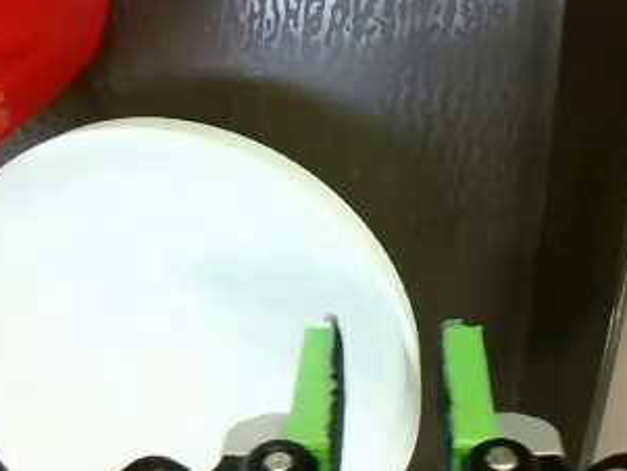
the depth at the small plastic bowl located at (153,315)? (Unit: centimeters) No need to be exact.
18 centimeters.

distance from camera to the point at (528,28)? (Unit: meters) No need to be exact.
0.17 meters.

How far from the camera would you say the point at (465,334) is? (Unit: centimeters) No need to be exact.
14 centimeters.

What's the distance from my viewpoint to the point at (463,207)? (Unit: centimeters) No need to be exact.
19 centimeters.

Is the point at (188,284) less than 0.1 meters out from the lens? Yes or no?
No.

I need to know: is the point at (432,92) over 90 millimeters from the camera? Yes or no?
Yes.

